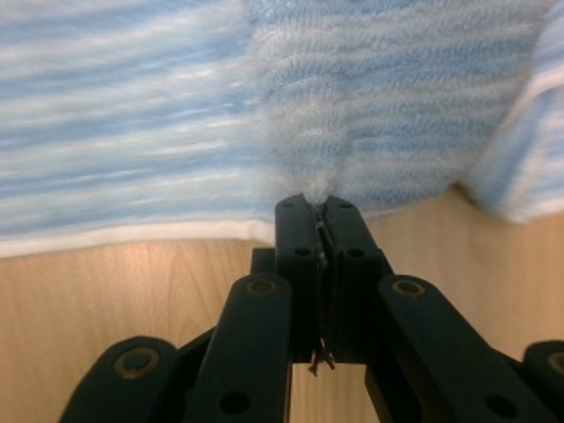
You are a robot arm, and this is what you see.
### Which is nearest the camera out of the spot at pixel (133, 219) and the spot at pixel (249, 71)?
spot at pixel (249, 71)

### Quick one: depth of the towel at (166, 166) in meters? Digits only.
0.153

### Camera distance of the spot at pixel (515, 110) in meters? Digits only.
0.146

### Estimate, in the real 3D scene, the distance from the towel at (166, 166) to the spot at pixel (27, 226). Report lengths in meters. Digits only.
0.064

### How far away does the spot at pixel (39, 97) sit from the point where this was shot in meters? Digits only.
0.146

### Estimate how far from the lens the spot at pixel (267, 192) is. Report lengths in meters. Digits only.
0.154

### At what distance from the camera does the spot at pixel (27, 226) appear in meters? Digits only.
0.156

